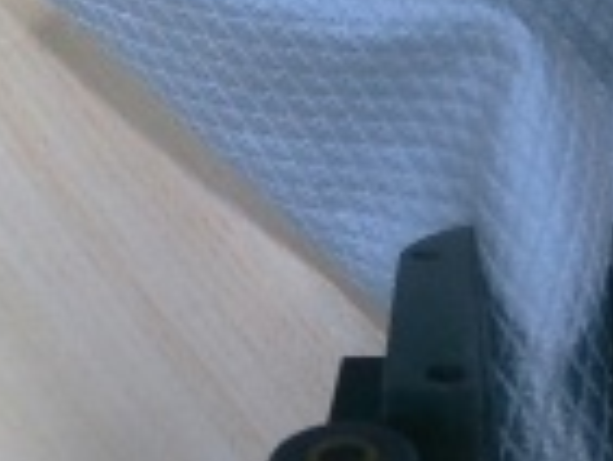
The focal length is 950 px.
From where the picture was taken, point (458,450) is about 72 mm away.
The distance separating point (458,450) and point (10,271) is roughly 78 mm.
Looking at point (49,328) and the white diamond-embossed wipe seen at (410,15), the one further back is point (49,328).
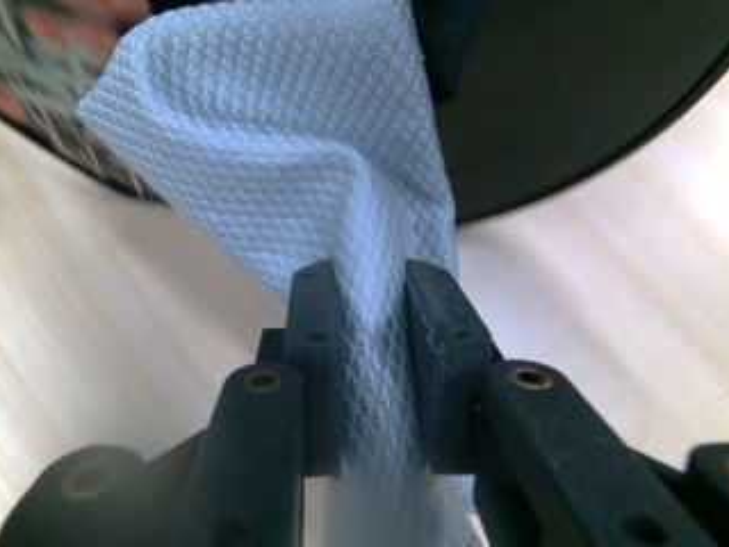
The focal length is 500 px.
From where the picture was taken, the white wipe cloth seen at (299,147) is about 97 mm away.
The distance separating the white wipe cloth seen at (299,147) and point (470,53) is roughly 36 mm.
Looking at point (351,85) and point (176,475), the one further back is point (351,85).
